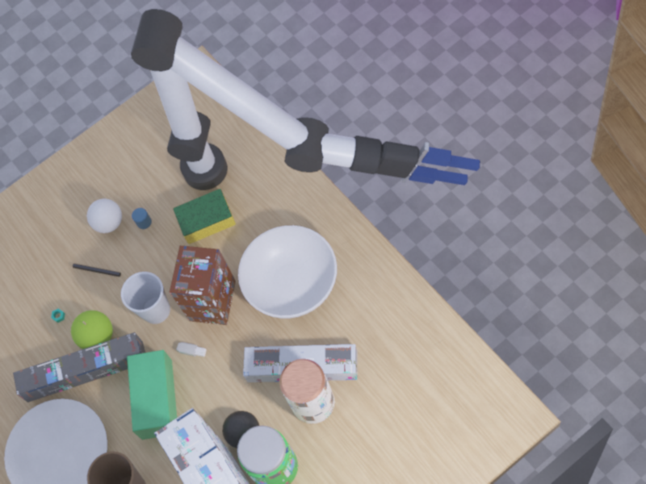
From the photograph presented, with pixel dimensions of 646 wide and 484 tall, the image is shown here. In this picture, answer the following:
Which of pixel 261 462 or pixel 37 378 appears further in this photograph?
pixel 37 378

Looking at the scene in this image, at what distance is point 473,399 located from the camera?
1.637 meters

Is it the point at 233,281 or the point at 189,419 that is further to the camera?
the point at 233,281

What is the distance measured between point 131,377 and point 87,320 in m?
0.120

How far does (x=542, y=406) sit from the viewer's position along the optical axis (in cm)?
162.0

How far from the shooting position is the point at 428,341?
1.684 m

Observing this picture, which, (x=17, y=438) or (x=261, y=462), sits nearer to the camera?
(x=261, y=462)

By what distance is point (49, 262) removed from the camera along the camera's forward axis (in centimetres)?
182.4

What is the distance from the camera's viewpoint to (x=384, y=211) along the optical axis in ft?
9.230

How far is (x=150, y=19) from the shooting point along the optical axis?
1482mm

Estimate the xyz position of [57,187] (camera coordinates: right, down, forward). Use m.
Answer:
(-0.457, -0.094, 1.882)

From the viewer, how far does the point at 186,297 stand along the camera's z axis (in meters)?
1.641

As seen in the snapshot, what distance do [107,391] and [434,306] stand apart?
53.0 cm

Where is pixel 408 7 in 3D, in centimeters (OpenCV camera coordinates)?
(23.9, -65.7, 306.4)

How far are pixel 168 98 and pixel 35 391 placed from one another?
1.653ft

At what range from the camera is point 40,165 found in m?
1.904

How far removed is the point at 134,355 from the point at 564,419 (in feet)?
4.040
